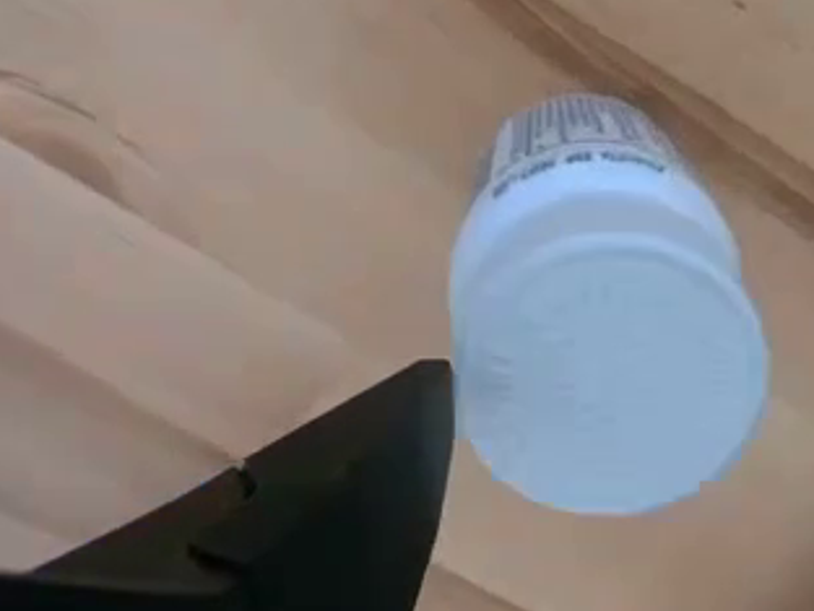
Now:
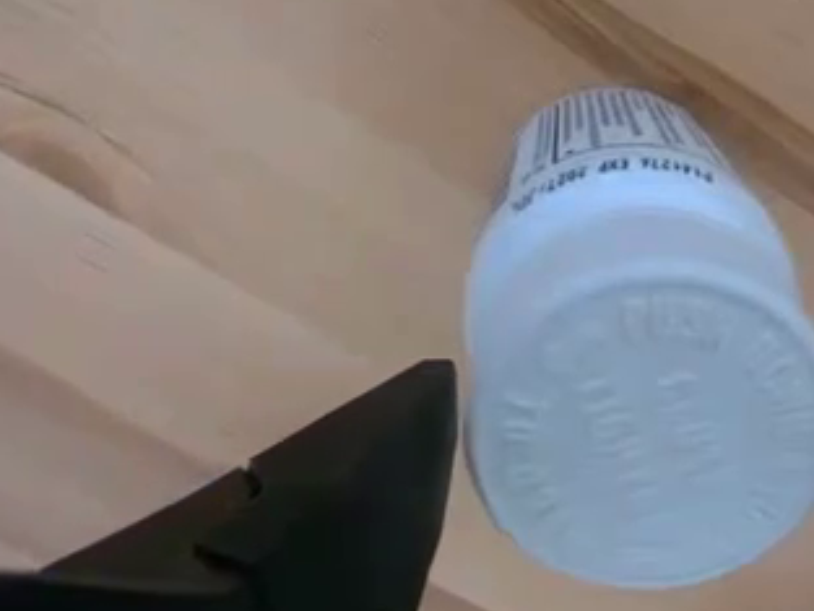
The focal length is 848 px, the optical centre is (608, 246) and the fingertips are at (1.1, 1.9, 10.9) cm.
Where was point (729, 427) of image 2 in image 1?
[675, 374]
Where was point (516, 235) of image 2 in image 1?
[494, 216]
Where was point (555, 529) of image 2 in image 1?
[528, 459]
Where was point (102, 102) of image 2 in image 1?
[112, 103]
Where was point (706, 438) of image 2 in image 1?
[656, 384]
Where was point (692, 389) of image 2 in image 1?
[644, 342]
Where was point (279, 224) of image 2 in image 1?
[278, 218]
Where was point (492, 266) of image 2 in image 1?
[473, 243]
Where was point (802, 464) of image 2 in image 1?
[735, 402]
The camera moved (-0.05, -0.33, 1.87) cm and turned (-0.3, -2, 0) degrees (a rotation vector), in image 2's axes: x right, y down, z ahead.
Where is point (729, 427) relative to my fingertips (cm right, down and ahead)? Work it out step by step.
In image 1: (675, 374)
Lens distortion: small
Corrected for the turn = (675, 374) rotated by (0.3, 2, 0) degrees = (705, 370)
Parallax in y = 370 − 427 = -57 px
Pixels from centre = 370 − 246 = 124 px
Depth = (focal length × move down − pixels from centre × move ahead) / parallax = (848 × (-0.33) − 124 × 1.87) / (-57) = (-279.84 − 231.88) / (-57) = -511.72 / (-57) = 9.0 cm
Right of the camera = (x − centre x) × depth / focal length = (729 − 608) × 9.0 / 848 = 1.3 cm
Down from the camera = (y − centre y) × depth / focal length = (427 − 246) × 9.0 / 848 = 1.9 cm
Offset = (right, down, depth) − fingertips = (1.3, 1.9, 9.0) − (1.1, 1.9, 10.9) = (0.2, 0.0, -1.9) cm
Between the fingers? yes
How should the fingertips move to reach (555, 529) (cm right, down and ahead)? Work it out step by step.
In image 1: (528, 459)
Lens distortion: small
Corrected for the turn = (528, 459) rotated by (0.3, 2, 0) degrees = (558, 454)
Parallax in y = 454 − 529 = -75 px
Pixels from centre = 454 − 246 = 208 px
Depth = (focal length × move down − pixels from centre × move ahead) / parallax = (848 × (-0.33) − 208 × 1.87) / (-75) = (-279.84 − 388.96) / (-75) = -668.8 / (-75) = 8.9 cm
Right of the camera = (x − centre x) × depth / focal length = (555 − 608) × 8.9 / 848 = -0.6 cm
Down from the camera = (y − centre y) × depth / focal length = (529 − 246) × 8.9 / 848 = 3.0 cm
Offset = (right, down, depth) − fingertips = (-0.6, 3.0, 8.9) − (1.1, 1.9, 10.9) = (-1.7, 1.1, -2.0) cm
Between the fingers? yes
